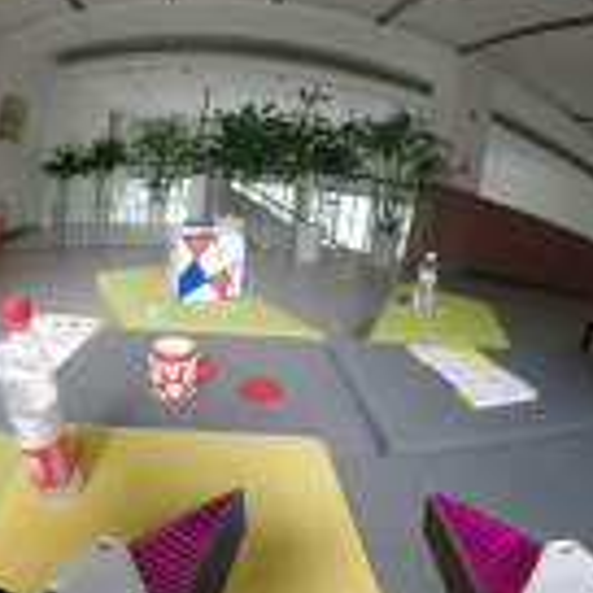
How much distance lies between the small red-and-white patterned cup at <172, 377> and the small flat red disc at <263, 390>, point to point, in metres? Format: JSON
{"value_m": 0.19}
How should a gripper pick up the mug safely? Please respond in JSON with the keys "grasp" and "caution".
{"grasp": "Close the jaws around the handle or across opposite sides of the body, then lift straight up.", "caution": "Keep it upright in case it contains liquid, and use moderate force to avoid chipping it."}
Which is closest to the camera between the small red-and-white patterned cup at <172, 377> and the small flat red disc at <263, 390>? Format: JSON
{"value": "small red-and-white patterned cup"}
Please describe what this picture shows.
The picture shows a gripper's view of grey and yellow-green padded surfaces holding bottles, a patterned mug, a red disc, printed papers and a colourful geometric-patterned item, with potted plants in a spacious hall behind them.
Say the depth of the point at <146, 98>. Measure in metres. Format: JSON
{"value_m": 5.75}
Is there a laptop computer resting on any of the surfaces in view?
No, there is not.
